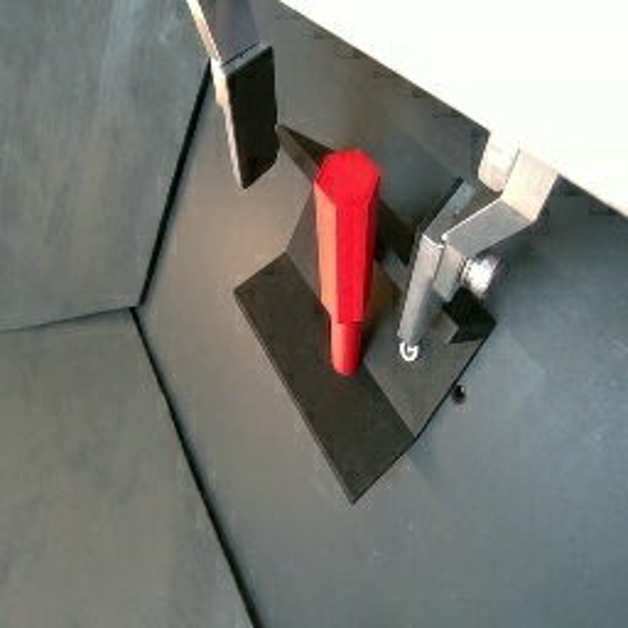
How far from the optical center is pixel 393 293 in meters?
0.199

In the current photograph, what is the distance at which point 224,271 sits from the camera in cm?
30.7

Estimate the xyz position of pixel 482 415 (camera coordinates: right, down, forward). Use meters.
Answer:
(0.081, 0.036, 0.177)

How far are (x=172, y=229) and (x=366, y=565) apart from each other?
27.2 centimetres

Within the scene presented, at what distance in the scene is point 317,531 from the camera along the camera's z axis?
9.59 inches

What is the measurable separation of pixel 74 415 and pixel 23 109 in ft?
0.698

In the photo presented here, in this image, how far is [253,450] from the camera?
0.935ft

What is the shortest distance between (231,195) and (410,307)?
218 millimetres

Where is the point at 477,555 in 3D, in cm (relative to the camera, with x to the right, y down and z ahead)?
(8.0, 8.6, 17.9)

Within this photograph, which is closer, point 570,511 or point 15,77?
point 570,511

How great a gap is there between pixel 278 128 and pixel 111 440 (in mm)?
275

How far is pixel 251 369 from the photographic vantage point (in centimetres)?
28.6

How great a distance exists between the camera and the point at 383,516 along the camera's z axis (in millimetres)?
212

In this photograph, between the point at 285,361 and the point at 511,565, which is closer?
the point at 511,565

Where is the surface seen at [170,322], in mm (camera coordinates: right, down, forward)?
(-130, 7, 364)

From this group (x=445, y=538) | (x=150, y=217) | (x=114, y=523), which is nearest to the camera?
(x=445, y=538)

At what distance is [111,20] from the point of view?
304 millimetres

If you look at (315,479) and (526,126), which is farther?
(315,479)

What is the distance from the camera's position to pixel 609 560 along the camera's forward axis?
0.481 feet

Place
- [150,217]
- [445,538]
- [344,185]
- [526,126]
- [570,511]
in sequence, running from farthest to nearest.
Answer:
[150,217] > [445,538] > [570,511] > [344,185] > [526,126]

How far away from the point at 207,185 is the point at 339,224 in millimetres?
222

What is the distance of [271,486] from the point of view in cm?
27.3
